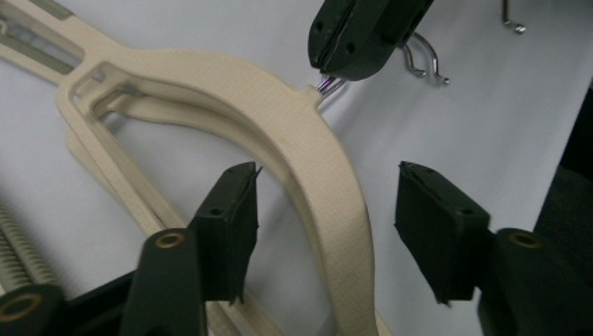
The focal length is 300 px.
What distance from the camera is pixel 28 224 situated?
0.414 feet

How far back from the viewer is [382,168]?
136 millimetres

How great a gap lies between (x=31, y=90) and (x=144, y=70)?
2.95 inches

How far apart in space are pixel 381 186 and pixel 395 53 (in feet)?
0.240

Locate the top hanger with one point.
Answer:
(308,140)

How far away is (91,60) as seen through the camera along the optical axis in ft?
0.463

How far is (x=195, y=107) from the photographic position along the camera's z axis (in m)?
0.139

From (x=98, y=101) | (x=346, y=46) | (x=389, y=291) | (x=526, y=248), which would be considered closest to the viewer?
(x=526, y=248)

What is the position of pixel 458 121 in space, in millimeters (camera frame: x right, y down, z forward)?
(77, -23, 145)

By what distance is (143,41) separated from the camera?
0.523ft

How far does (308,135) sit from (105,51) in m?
0.110

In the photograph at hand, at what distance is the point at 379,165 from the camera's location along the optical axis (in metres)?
0.136

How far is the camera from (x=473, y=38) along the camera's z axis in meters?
0.161

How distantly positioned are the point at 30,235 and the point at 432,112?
185 mm

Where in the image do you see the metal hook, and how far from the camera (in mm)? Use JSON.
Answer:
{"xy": [435, 63], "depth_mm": 154}

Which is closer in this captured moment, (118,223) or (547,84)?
(118,223)

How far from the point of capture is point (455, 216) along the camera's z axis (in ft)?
0.231

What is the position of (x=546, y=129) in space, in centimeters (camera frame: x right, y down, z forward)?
(11.9, -1.8, 14.3)
